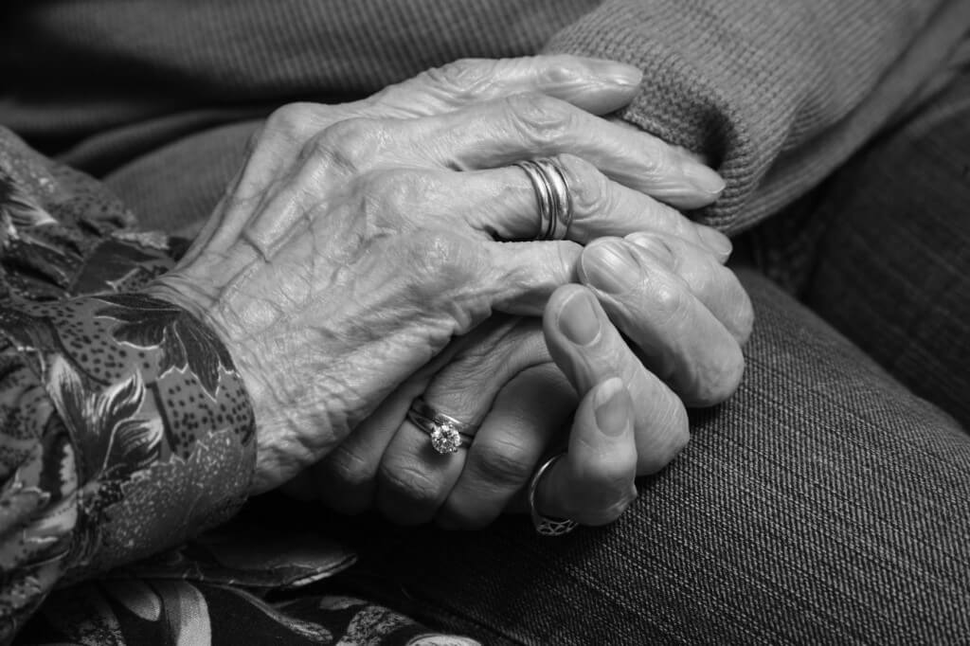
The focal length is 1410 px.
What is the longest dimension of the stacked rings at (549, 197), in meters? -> 0.022 m
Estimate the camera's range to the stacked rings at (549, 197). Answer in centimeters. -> 37.4 cm
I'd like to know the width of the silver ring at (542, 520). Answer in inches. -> 0.7 in
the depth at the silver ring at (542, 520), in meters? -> 0.375 m
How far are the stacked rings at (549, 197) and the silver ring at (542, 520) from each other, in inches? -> 3.4 in
